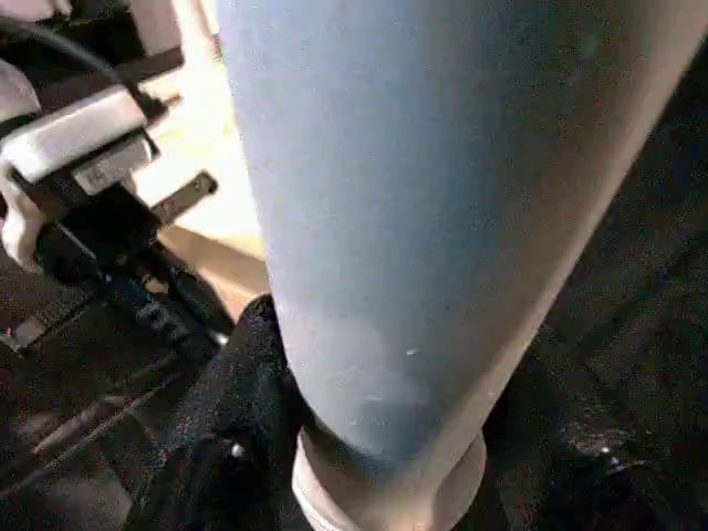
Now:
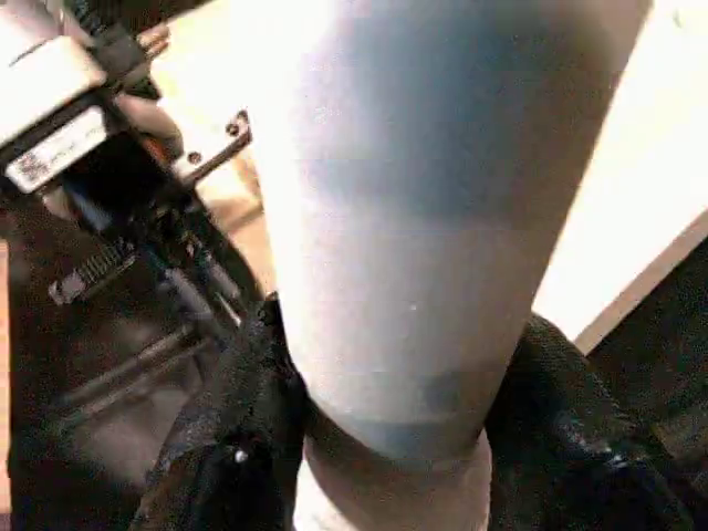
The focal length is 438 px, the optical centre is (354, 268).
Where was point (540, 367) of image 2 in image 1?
on the gripper
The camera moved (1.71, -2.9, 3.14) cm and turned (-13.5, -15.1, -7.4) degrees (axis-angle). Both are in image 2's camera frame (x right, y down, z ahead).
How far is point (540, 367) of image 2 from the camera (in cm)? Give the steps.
Same point in image 1: it moves with the camera, so can't triangulate
Depth by eye ≈ 7.6 cm
